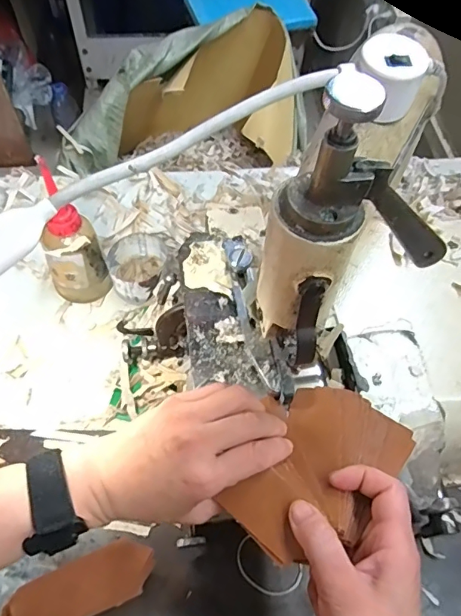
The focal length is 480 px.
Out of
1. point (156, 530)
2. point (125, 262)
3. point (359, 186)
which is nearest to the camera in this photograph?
point (359, 186)

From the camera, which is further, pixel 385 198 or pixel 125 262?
pixel 125 262

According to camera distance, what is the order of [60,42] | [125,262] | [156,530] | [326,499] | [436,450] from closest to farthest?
[326,499]
[436,450]
[156,530]
[125,262]
[60,42]

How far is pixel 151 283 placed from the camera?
51.7 cm

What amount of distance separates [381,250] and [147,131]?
0.962 metres

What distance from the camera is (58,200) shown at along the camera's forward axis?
0.265 metres

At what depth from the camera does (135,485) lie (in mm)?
293

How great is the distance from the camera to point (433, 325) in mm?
403

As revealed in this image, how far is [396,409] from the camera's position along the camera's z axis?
0.366 m

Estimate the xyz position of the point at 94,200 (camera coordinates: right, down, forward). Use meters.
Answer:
(-0.180, -0.143, 0.630)

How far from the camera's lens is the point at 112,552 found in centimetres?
39.5

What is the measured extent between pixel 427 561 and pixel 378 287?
252 millimetres

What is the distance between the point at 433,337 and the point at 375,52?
0.226m

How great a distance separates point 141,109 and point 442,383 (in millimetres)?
1067

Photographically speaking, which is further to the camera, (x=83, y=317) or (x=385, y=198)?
(x=83, y=317)

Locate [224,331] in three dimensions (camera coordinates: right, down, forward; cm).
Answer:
(-0.5, 1.9, 39.0)

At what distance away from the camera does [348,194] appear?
227 mm

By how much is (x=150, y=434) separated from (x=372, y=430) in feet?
0.536

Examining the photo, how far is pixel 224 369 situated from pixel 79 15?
1.590m

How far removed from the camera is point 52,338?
1.744ft

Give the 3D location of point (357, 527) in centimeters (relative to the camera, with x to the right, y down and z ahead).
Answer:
(8.3, 14.3, 31.1)

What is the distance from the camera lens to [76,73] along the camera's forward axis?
1852mm

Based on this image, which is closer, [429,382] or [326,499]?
[326,499]
